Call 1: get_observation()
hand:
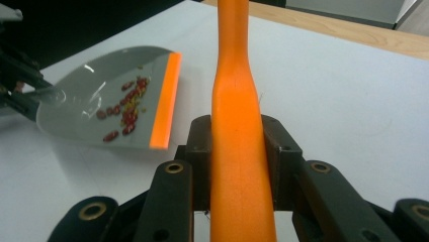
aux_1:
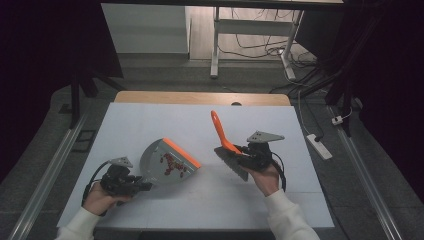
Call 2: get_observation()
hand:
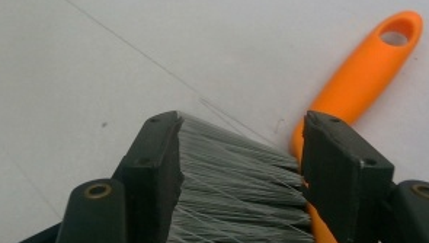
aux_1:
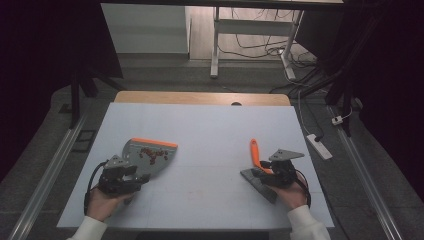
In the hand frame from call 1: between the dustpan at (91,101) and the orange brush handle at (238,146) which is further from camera dustpan
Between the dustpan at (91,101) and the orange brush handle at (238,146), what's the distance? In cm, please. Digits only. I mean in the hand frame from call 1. 27.8
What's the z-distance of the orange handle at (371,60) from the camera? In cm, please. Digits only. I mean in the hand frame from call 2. 16.9
